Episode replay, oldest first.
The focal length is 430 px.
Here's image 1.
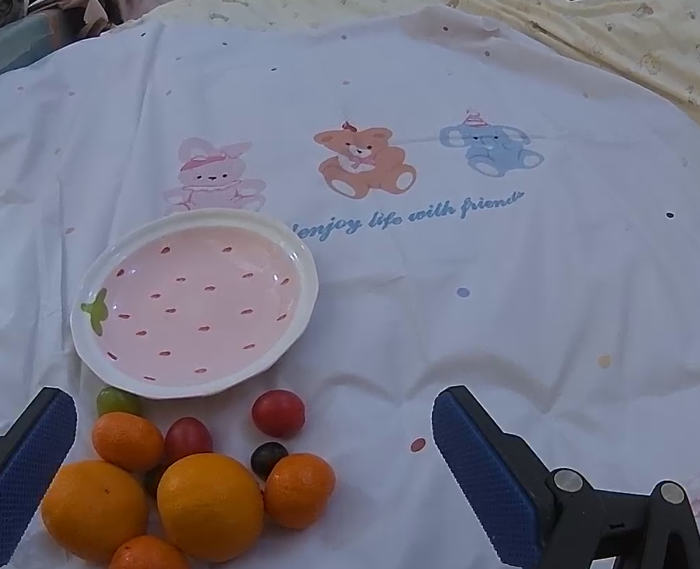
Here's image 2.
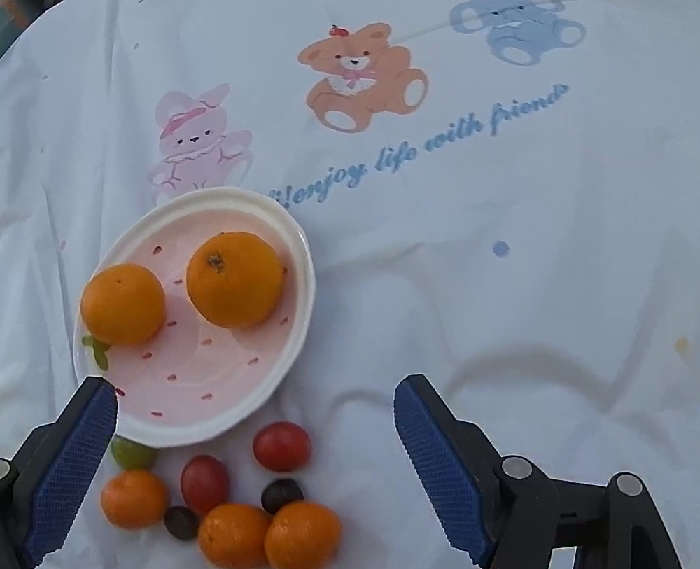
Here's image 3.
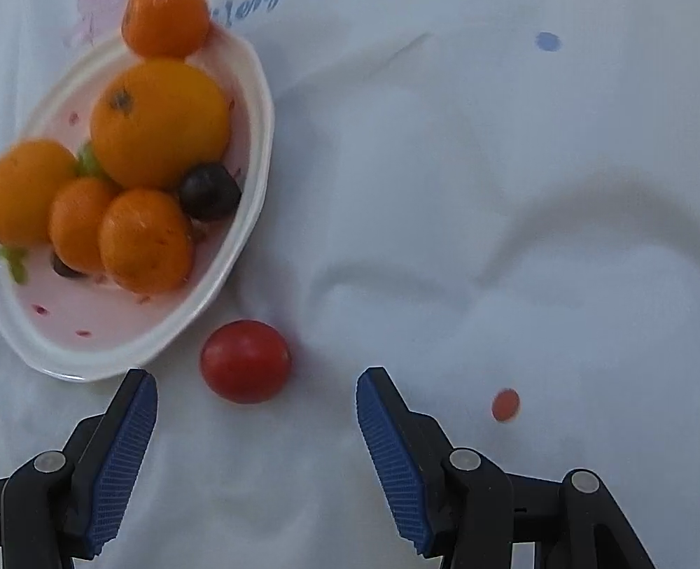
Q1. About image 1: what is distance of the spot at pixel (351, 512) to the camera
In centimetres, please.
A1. 22.4

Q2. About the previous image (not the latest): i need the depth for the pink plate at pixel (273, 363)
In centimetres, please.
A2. 26.0

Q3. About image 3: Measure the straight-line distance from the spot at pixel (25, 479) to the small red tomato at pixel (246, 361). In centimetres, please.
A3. 9.0

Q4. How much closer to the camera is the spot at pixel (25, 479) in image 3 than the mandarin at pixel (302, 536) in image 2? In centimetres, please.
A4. 13.2

